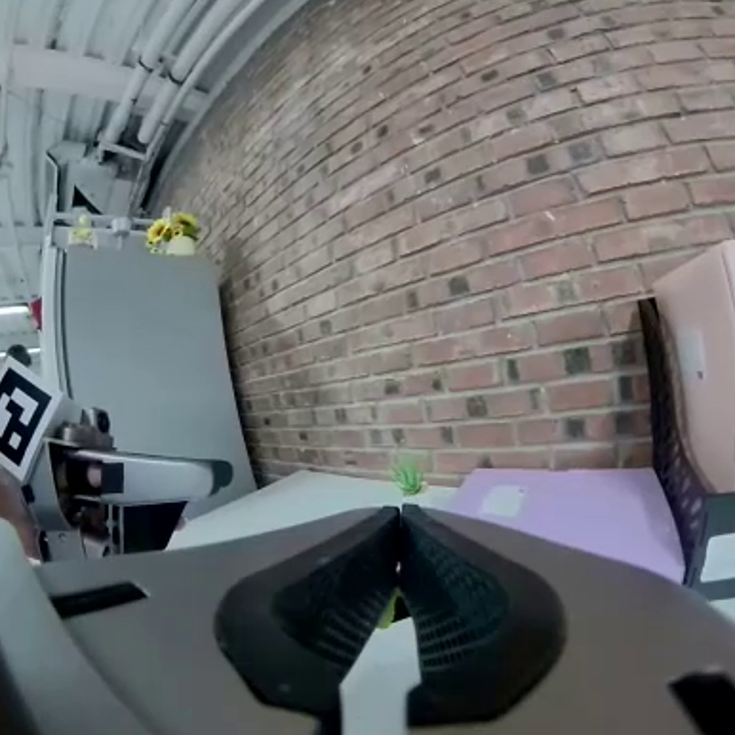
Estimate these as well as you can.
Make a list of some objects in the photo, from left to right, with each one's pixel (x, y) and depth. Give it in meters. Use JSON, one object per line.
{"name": "yellow sunflower", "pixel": [189, 225], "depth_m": 0.801}
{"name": "small green plant", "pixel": [408, 476], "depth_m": 0.498}
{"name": "purple folder", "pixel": [621, 515], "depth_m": 0.296}

